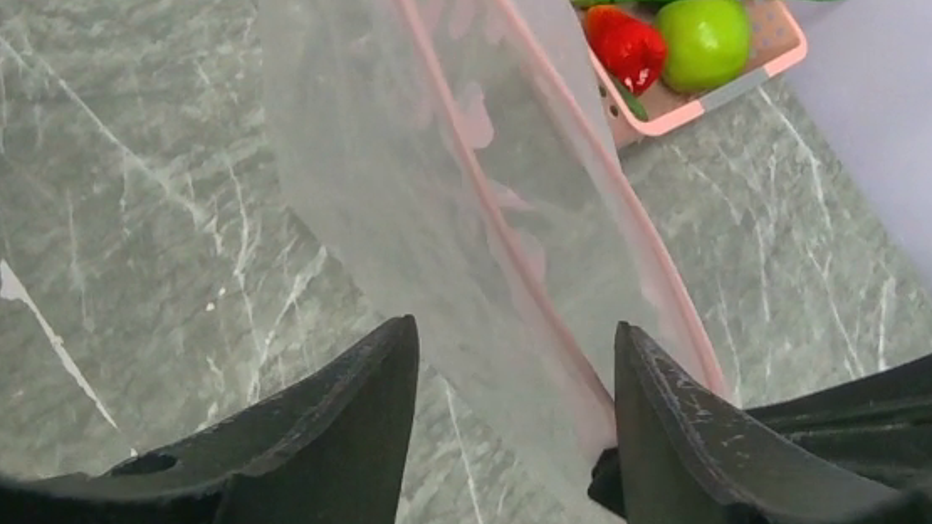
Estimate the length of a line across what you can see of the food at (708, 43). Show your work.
True span: about 6.2 cm
Edge pixels: (669, 49), (749, 38)
Span in pixels = sqrt((749 - 669)^2 + (49 - 38)^2) = 81 px
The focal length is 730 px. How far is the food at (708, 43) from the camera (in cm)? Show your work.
Distance = focal length * true span / span in pixels = 730 * 6.2 / 81 = 55.9 cm
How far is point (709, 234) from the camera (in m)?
0.577
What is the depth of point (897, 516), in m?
0.038
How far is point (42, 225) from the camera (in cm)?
37.1
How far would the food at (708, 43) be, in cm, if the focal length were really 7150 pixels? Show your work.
Distance = focal length * true span / span in pixels = 7150 * 6.2 / 81 = 547.3 cm
